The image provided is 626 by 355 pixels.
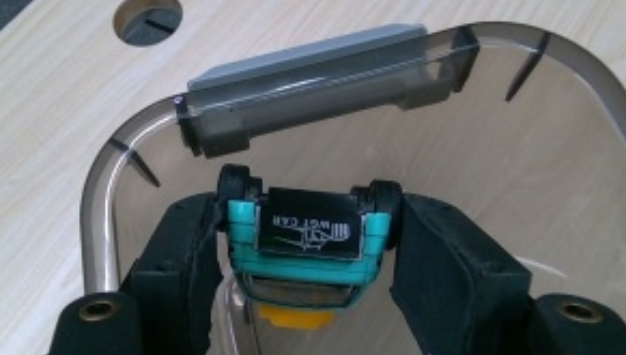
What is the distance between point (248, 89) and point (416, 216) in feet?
0.247

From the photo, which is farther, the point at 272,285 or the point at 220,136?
the point at 220,136

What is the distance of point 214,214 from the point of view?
3.83 inches

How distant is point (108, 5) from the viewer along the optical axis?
332 mm

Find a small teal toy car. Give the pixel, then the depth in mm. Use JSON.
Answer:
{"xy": [302, 244], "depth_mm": 102}

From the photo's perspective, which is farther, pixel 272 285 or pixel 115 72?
pixel 115 72

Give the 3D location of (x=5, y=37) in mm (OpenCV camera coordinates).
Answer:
(-221, -101, 321)

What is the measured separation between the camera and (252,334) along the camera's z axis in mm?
239

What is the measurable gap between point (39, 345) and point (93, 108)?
150 mm

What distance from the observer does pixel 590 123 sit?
0.154 metres

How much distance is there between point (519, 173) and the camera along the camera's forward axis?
11.09 inches

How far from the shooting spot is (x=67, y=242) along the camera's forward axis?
26.0cm

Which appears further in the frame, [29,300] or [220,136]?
[29,300]

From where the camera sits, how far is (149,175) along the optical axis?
0.495 feet

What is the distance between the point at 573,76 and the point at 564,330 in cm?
11.1

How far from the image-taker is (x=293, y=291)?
0.121 m

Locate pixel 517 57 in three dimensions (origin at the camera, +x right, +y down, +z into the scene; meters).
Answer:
(0.065, -0.038, 0.159)
